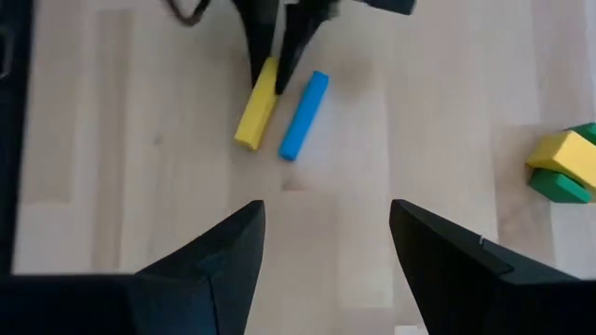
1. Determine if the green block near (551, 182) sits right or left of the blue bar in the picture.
right
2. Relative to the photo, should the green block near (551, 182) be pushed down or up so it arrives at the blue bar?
up
